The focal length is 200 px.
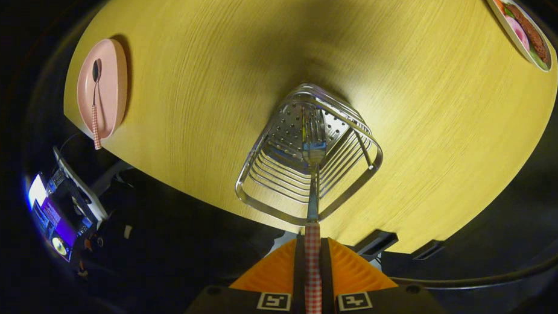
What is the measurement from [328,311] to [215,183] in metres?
0.264

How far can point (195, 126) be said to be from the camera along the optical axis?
0.239 metres

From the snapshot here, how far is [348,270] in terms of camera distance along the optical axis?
0.287ft

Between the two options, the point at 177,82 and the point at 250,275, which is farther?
the point at 177,82

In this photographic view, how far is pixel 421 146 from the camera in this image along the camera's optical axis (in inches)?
7.41

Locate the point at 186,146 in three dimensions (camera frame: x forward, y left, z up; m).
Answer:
(0.263, 0.133, 0.018)

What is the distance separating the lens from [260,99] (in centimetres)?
20.2

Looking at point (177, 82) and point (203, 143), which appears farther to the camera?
point (203, 143)

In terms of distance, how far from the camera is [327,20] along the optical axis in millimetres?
139

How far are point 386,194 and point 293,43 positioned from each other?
9.65 inches

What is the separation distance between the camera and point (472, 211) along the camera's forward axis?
0.226 metres

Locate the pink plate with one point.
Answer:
[114,78]

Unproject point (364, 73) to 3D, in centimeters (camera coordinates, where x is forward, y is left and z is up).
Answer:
(16.2, -7.8, 9.4)

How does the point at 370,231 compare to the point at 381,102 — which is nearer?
the point at 381,102

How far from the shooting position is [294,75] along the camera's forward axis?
0.591 ft

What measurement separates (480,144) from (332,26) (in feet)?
0.825

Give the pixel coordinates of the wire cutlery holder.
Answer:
(262, 181)

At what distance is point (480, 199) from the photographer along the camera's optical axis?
0.676 ft

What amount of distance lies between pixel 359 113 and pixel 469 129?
5.96 inches

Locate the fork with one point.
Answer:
(313, 181)
